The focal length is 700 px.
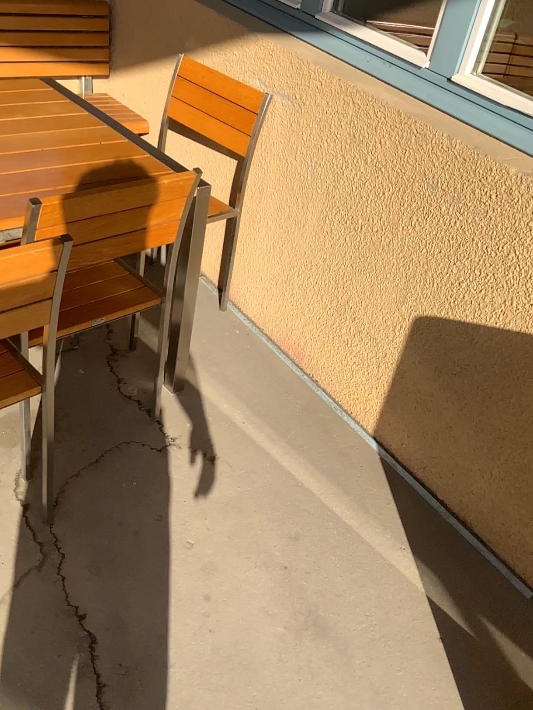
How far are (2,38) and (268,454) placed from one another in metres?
2.05

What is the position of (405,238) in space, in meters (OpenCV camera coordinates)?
(0.40, -0.33, 1.99)

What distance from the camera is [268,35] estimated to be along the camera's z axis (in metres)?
2.29

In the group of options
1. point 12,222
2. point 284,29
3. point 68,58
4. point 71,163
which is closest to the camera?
point 12,222

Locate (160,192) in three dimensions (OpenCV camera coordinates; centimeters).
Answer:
(-26, -39, 168)

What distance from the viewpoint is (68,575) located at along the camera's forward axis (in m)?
1.72

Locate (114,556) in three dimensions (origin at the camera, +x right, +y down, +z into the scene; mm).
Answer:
(-383, 506, 1779)

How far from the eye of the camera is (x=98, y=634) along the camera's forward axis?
1.61 metres

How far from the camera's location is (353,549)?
75.8 inches

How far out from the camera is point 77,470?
1.98 metres

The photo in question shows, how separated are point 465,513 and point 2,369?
4.40 feet

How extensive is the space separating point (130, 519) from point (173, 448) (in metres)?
0.30

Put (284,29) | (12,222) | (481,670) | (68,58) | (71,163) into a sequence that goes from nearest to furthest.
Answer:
(12,222)
(481,670)
(71,163)
(284,29)
(68,58)

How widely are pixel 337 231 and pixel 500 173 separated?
25.2 inches

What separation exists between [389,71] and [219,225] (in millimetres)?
1004

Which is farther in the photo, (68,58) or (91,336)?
(68,58)

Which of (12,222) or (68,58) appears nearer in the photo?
(12,222)

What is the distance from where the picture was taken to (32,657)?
1.54 meters

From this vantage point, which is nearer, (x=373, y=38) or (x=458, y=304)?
(x=458, y=304)

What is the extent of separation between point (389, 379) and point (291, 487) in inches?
18.1

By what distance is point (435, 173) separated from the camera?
1846 millimetres

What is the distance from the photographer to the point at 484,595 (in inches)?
74.2

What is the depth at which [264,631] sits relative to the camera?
1.68 meters
